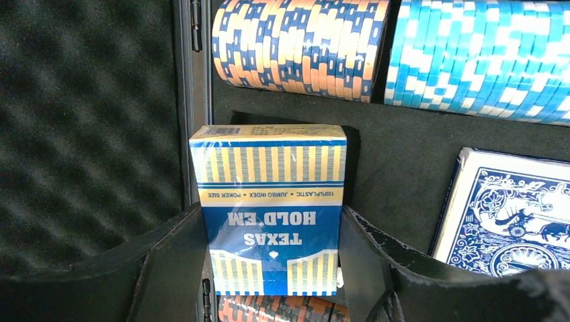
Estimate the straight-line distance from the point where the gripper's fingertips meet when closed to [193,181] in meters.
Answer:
0.06

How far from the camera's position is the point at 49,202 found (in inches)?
6.16

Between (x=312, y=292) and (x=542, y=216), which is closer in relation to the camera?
(x=542, y=216)

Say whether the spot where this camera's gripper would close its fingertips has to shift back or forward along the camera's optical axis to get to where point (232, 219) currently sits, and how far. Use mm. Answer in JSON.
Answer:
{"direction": "back", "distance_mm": 20}

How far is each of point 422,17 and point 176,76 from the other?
124 millimetres

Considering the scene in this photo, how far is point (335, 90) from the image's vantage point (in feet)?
0.38

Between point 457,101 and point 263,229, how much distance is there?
0.09 m

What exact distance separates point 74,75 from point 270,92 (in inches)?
3.82

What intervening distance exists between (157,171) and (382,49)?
0.456 feet

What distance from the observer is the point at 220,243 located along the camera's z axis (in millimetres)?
134

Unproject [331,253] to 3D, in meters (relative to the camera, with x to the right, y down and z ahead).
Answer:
(0.020, 0.043, 0.136)

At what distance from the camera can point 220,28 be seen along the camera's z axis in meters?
0.12

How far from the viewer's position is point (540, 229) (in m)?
0.11

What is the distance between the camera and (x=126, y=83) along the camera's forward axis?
151mm

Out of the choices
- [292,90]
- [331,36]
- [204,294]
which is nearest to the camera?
[331,36]

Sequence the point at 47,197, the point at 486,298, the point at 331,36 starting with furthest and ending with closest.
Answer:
the point at 47,197, the point at 331,36, the point at 486,298

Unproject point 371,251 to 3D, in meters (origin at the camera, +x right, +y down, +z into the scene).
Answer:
(0.025, 0.027, 0.088)

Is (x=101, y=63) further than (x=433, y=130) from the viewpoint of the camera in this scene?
Yes

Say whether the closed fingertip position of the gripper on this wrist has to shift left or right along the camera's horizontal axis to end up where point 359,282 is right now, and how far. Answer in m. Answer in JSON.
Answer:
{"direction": "right", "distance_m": 0.032}

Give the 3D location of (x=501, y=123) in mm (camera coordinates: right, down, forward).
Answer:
(82, -15, 110)

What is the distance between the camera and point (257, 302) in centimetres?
17.1

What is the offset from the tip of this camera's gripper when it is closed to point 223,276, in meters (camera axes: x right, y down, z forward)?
(-0.025, 0.032, -0.007)

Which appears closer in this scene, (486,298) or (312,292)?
(486,298)

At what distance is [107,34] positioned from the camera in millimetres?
140

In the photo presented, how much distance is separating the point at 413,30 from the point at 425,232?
0.288 feet

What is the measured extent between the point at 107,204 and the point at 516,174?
20.3 centimetres

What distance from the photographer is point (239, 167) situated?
119 millimetres
